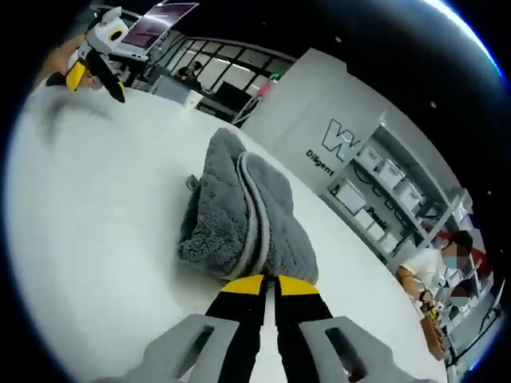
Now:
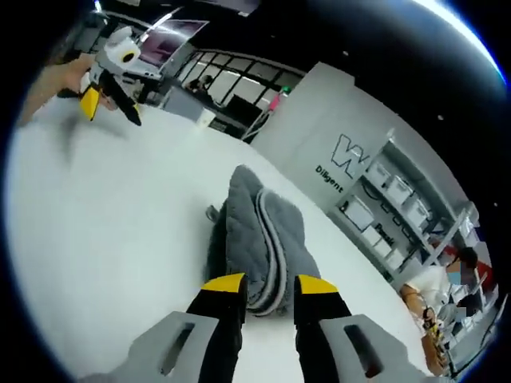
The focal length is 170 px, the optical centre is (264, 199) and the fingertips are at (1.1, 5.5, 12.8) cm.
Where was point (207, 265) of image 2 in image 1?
[182, 234]
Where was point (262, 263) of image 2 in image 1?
[240, 221]
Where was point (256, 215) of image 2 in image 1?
[236, 174]
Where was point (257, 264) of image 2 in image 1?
[234, 222]
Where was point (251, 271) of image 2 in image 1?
[228, 230]
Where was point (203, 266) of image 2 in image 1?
[178, 235]
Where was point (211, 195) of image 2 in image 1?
[193, 168]
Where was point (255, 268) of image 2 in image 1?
[232, 227]
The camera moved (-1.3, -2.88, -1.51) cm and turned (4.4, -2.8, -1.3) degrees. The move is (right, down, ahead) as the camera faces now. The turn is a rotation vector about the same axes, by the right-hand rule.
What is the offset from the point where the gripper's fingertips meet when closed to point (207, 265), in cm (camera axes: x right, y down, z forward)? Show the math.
Same point in image 1: (182, 234)
Lens distortion: too large to triangulate
Depth ≈ 18.0 cm
Right of the camera ≈ -6.7 cm
Down from the camera ≈ 7.8 cm
Offset = (right, down, depth) − fingertips = (-6.7, 7.8, 18.0) − (1.1, 5.5, 12.8) = (-7.8, 2.3, 5.2) cm
Between the fingers? no
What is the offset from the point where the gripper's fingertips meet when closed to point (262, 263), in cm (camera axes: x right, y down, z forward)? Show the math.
Same point in image 1: (240, 221)
Lens distortion: too large to triangulate
Depth ≈ 13.5 cm
Right of the camera ≈ -0.2 cm
Down from the camera ≈ 5.4 cm
Offset = (right, down, depth) − fingertips = (-0.2, 5.4, 13.5) − (1.1, 5.5, 12.8) = (-1.3, -0.1, 0.7) cm
Between the fingers? maybe
